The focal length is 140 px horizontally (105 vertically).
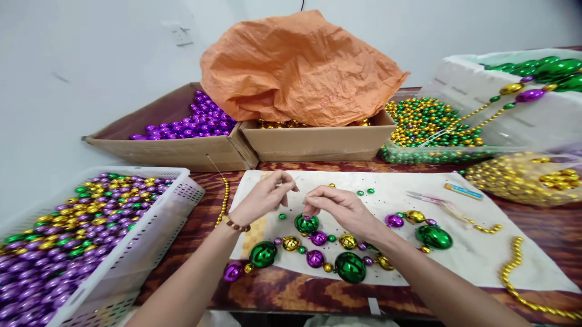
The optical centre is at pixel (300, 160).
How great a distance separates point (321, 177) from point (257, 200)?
277 mm

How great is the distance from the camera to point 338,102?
1.071ft

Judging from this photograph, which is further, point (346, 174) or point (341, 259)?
point (346, 174)

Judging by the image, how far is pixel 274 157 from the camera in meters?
0.512

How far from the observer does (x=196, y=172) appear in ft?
1.747

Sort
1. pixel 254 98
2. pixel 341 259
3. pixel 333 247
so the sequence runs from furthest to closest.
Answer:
pixel 254 98, pixel 333 247, pixel 341 259

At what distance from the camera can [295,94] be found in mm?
330

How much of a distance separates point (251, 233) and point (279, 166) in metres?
0.277

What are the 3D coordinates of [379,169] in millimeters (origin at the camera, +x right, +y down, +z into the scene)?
(271, 40, 491)

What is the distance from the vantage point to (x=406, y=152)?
1.463 feet

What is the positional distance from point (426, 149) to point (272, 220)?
580 millimetres

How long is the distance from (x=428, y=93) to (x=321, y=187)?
81.9cm

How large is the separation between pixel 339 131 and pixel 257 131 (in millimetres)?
205

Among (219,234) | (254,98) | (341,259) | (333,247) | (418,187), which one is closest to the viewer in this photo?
(219,234)

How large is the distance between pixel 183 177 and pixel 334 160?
44.2 cm

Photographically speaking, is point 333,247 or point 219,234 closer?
point 219,234

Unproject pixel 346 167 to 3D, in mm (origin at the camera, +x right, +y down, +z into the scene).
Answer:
(162, 35, 504)

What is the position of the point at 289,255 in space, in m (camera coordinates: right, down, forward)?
(-0.024, 0.285, 0.322)

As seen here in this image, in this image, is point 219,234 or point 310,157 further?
point 310,157

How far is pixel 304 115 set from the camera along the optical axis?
1.214ft

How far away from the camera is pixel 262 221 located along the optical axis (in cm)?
39.1

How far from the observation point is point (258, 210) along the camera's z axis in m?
0.223

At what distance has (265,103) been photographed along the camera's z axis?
0.380 metres
